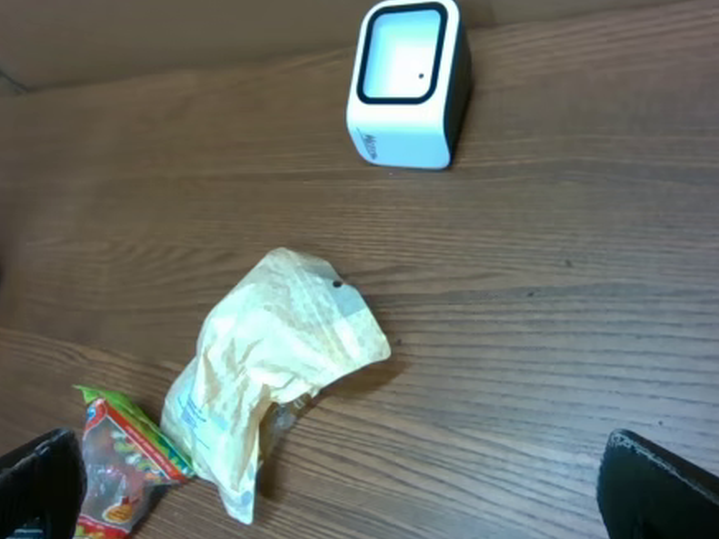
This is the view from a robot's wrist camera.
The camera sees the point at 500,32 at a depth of 0.51m.
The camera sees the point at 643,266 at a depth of 0.38m.
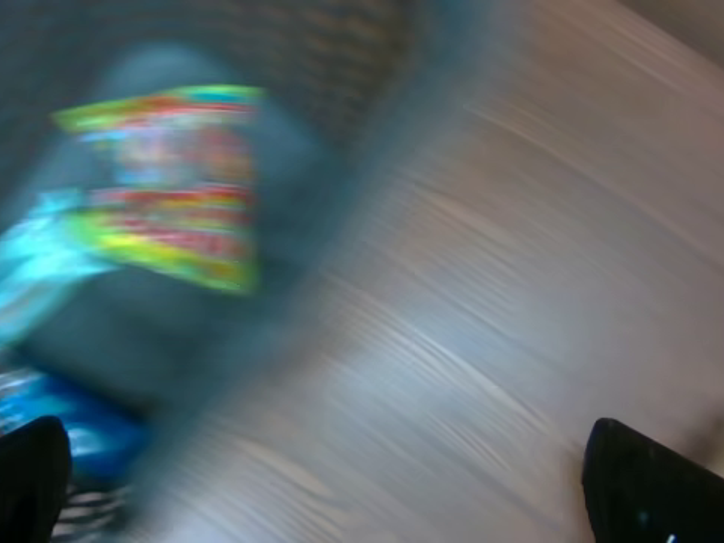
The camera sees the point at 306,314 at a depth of 0.45m.
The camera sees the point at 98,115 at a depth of 0.41m.
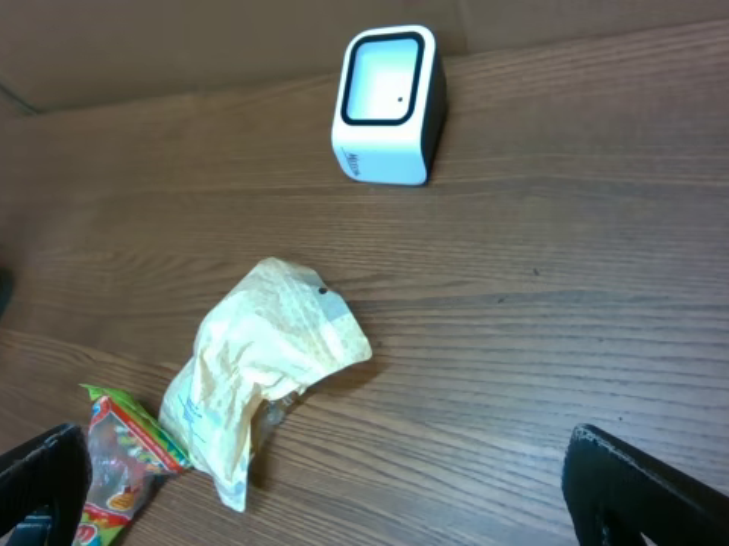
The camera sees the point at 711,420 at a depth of 0.33m.
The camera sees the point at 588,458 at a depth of 0.09m.
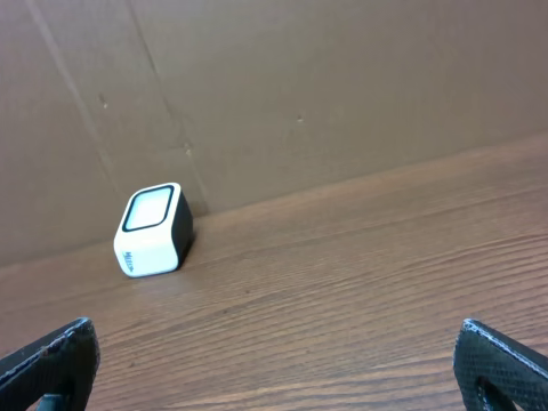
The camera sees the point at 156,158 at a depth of 0.63m.
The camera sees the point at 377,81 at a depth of 0.57m.
